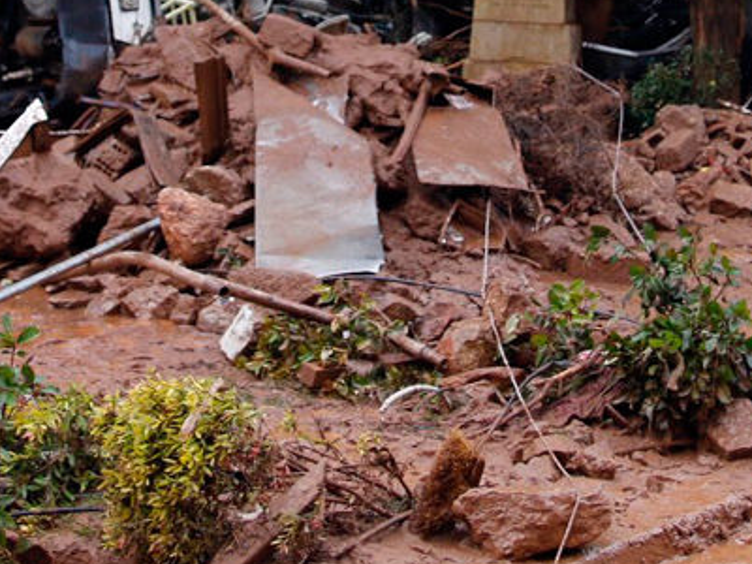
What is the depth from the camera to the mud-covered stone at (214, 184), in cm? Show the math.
Opposite edges: (187, 170), (246, 197)
Real span across the line of sight ≈ 33.5 cm
Span in the image = √((246 - 187)² + (197 - 170)²) = 65 px
Focal length ≈ 1570 px
Depth = focal length × real span / span in the image = 1570 × 33.5 / 65 = 809.2 cm
